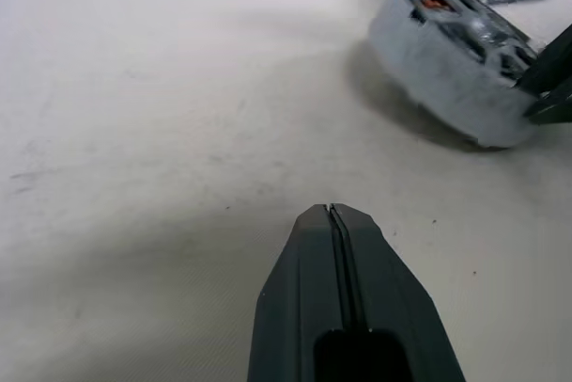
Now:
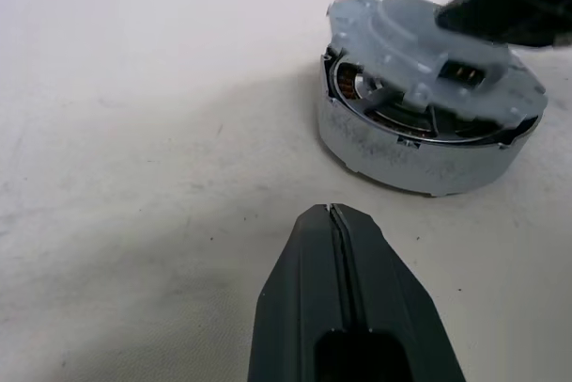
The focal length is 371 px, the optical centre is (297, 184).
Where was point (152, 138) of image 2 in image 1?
[174, 110]
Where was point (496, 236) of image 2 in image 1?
[516, 227]
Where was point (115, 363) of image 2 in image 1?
[126, 320]
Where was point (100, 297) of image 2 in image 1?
[115, 256]
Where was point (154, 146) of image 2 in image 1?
[175, 117]
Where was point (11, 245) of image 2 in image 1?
[32, 201]
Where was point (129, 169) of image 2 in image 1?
[149, 138]
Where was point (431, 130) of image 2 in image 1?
moved
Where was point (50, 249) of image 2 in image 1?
[69, 208]
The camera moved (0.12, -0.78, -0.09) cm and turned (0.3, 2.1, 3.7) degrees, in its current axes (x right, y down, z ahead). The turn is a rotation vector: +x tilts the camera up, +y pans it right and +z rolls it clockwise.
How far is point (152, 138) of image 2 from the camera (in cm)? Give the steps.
Same point in image 1: (174, 110)
Lens distortion: small
Corrected for the turn = (174, 110) rotated by (-0.3, -2.1, -3.7) degrees = (154, 120)
Parallax in y = 120 - 138 = -18 px
Pixels from centre = 120 - 184 = -64 px
Depth = (focal length * move down - pixels from centre * move ahead) / parallax = (371 * (-0.78) - (-64) * (-0.09)) / (-18) = (-289.38 - 5.76) / (-18) = -295.14 / (-18) = 16.4 cm
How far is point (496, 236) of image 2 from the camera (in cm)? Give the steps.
Same point in image 1: (516, 227)
Lens distortion: small
Corrected for the turn = (516, 227) rotated by (-0.3, -2.1, -3.7) degrees = (500, 215)
Parallax in y = 215 - 236 = -21 px
Pixels from centre = 215 - 184 = 31 px
Depth = (focal length * move down - pixels from centre * move ahead) / parallax = (371 * (-0.78) - 31 * (-0.09)) / (-21) = (-289.38 - (-2.79)) / (-21) = -286.59 / (-21) = 13.6 cm
